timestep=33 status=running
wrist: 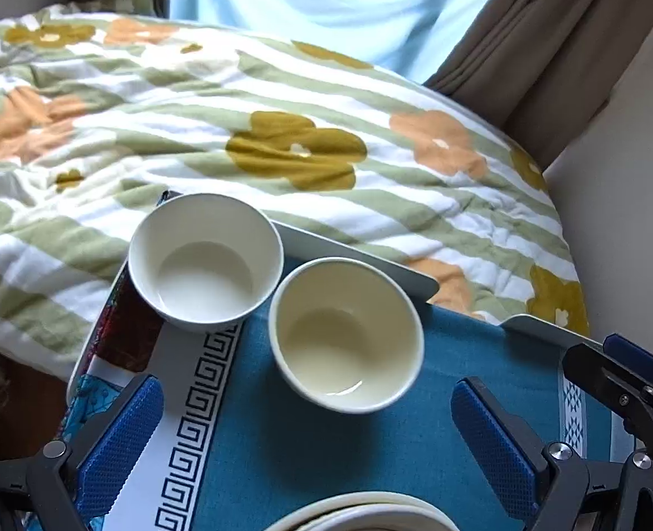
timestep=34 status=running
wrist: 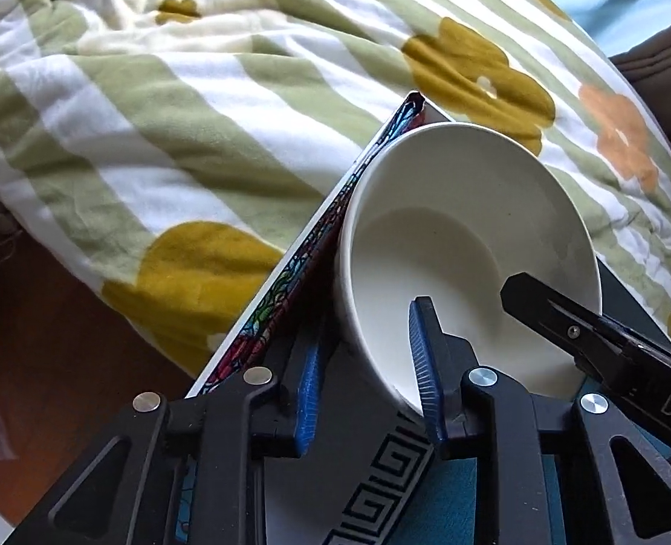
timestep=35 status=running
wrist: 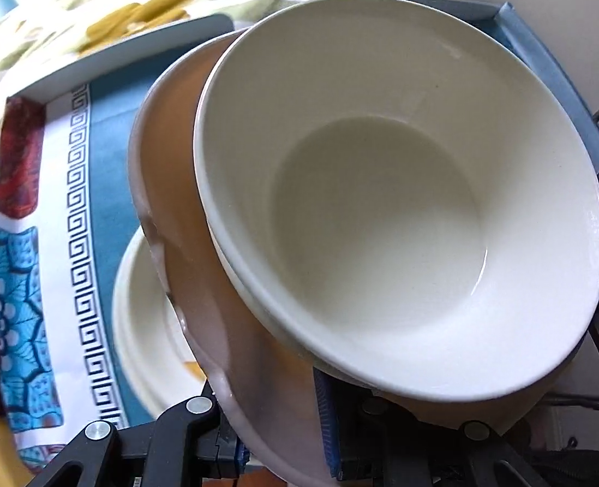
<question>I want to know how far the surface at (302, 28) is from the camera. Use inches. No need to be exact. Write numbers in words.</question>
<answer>Four inches.</answer>
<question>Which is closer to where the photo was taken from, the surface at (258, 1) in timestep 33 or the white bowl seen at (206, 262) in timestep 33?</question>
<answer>The white bowl seen at (206, 262) in timestep 33.</answer>
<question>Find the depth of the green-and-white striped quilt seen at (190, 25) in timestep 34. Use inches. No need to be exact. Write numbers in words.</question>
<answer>Fifteen inches.</answer>
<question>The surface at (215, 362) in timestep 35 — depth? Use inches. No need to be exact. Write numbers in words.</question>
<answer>Three inches.</answer>
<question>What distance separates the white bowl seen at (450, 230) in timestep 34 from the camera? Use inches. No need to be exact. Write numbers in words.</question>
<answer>Six inches.</answer>
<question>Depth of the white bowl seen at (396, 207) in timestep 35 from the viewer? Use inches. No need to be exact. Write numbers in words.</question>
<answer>Five inches.</answer>
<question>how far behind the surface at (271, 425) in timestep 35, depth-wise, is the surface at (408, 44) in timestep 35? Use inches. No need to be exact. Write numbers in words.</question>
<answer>One inch.</answer>
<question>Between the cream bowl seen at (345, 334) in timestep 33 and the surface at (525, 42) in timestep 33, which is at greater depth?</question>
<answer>The surface at (525, 42) in timestep 33.</answer>
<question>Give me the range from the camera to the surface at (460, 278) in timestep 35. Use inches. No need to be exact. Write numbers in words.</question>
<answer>Five inches.</answer>
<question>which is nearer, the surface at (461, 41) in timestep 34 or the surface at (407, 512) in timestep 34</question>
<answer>The surface at (407, 512) in timestep 34.</answer>
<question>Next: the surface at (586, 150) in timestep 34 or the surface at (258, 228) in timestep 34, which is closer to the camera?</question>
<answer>The surface at (258, 228) in timestep 34.</answer>
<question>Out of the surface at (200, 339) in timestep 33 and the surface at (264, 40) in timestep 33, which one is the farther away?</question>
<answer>The surface at (264, 40) in timestep 33.</answer>
